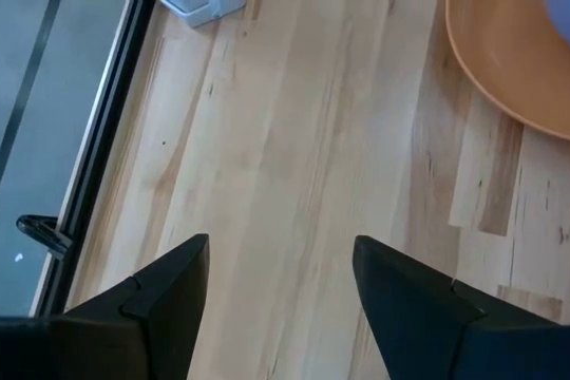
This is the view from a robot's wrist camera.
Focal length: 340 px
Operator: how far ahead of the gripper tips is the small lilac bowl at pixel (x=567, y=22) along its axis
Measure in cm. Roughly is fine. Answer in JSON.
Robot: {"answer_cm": 20}
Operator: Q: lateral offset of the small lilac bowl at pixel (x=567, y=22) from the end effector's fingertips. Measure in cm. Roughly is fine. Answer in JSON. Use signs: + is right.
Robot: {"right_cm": 24}
